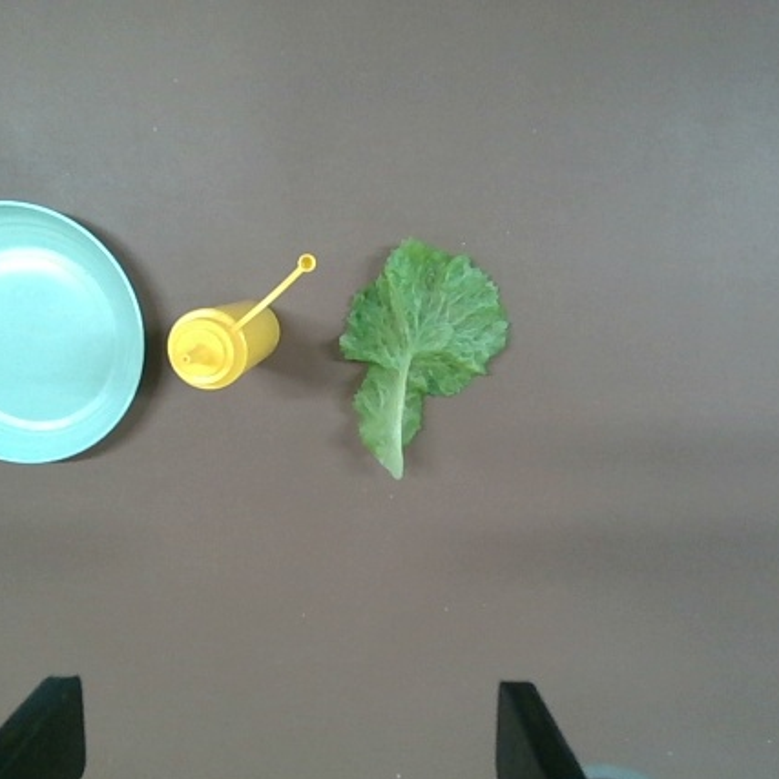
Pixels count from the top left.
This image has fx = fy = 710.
Question: Measuring x from the photo's centre, increasing to the left, is the yellow squeeze bottle at (219, 342)'s horizontal error positive or negative?
Answer: positive

Question: Starting at the yellow squeeze bottle at (219, 342) in the picture, which horizontal direction leads toward the green lettuce leaf at (425, 327), right or left?
Answer: right

